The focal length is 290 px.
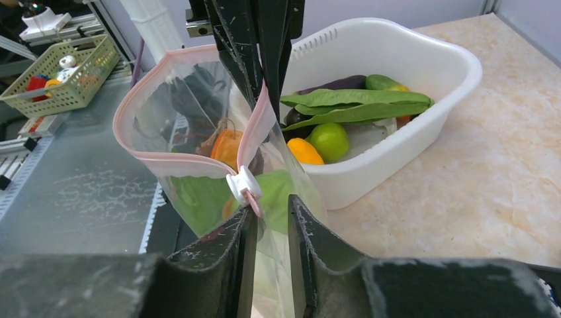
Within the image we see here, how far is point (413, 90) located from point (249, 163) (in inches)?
19.23

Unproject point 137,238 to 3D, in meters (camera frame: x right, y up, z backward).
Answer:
(-0.251, -0.135, -0.500)

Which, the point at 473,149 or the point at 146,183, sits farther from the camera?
the point at 146,183

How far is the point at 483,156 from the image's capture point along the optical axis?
0.480m

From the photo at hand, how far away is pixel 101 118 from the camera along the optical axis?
29.85 inches

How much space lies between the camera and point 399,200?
1.505 ft

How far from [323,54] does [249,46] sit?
45.9cm

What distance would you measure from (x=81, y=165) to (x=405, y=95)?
27.64 inches

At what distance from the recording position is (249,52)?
149 mm

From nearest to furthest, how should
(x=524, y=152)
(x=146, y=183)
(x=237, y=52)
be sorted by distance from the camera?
(x=237, y=52) < (x=524, y=152) < (x=146, y=183)

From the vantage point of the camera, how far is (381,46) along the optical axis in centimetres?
55.3

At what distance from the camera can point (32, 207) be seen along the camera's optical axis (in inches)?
23.46

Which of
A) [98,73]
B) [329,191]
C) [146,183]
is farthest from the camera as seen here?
[98,73]

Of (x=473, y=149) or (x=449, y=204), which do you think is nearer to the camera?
(x=449, y=204)

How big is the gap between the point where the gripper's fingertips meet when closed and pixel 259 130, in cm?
3.8

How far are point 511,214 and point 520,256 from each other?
62mm

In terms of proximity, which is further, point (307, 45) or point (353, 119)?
point (307, 45)

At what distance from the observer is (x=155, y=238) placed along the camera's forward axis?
492 mm

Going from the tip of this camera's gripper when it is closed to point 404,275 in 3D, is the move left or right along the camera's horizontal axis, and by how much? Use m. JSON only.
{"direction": "right", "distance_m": 0.018}

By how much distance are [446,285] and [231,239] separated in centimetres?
6.6

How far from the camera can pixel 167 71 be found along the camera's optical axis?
243 mm

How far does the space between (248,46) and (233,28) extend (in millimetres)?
11

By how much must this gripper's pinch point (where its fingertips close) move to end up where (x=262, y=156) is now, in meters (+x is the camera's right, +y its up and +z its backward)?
(-0.006, 0.023, -0.016)

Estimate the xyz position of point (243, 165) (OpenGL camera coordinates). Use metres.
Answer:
(-0.018, -0.002, -0.141)

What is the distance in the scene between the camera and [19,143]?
0.721 meters

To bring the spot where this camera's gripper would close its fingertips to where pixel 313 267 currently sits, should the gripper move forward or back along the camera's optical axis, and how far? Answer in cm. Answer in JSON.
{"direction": "back", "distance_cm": 8.5}

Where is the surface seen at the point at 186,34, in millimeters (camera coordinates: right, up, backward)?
(-265, 357, -805)
